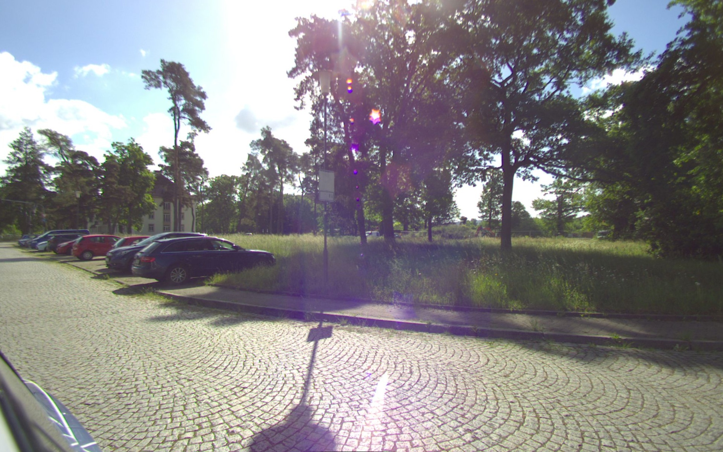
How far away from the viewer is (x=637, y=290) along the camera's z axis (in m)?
8.06

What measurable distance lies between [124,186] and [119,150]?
288 inches

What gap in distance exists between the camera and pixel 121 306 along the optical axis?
814cm

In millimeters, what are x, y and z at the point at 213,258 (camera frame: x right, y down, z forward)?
(-4605, 1058, 12171)

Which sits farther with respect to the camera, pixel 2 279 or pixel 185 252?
pixel 2 279

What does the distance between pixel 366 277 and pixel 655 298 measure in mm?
5782

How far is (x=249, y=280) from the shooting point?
34.7 feet

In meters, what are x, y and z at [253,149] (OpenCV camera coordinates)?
(-18.51, -13.28, 68.03)

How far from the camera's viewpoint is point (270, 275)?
10.6 metres

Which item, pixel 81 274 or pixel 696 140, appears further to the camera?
pixel 81 274

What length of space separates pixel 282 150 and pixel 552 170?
52402mm

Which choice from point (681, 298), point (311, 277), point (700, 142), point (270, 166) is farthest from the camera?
point (270, 166)

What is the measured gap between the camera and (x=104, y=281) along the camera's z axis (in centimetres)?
1307

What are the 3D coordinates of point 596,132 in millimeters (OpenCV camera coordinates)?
(12321, -4596, 19214)

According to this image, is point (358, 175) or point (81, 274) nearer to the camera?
point (81, 274)

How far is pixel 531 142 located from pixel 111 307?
21624mm

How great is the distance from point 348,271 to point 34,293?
850 cm

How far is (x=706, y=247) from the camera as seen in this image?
17064 mm

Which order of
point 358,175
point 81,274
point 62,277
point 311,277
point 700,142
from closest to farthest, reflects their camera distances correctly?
1. point 311,277
2. point 700,142
3. point 62,277
4. point 81,274
5. point 358,175

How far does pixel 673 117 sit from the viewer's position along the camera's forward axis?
40.7 feet

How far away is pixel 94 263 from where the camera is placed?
20.8 meters

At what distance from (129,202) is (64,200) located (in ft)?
62.4

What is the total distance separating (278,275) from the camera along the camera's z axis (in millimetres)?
10259
